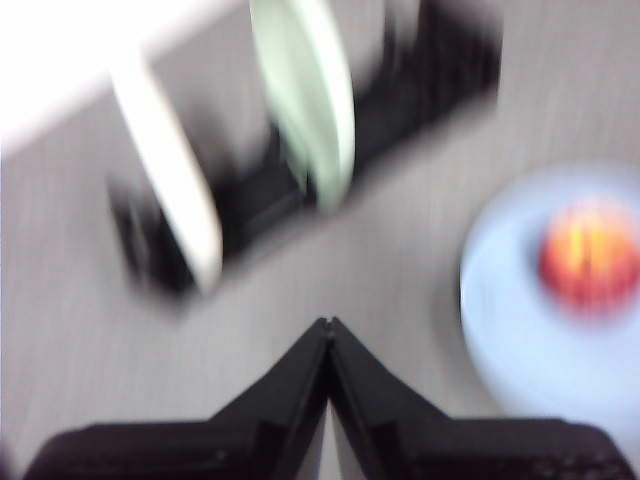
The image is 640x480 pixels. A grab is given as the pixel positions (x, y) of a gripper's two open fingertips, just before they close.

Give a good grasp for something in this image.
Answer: [[121, 263], [177, 241]]

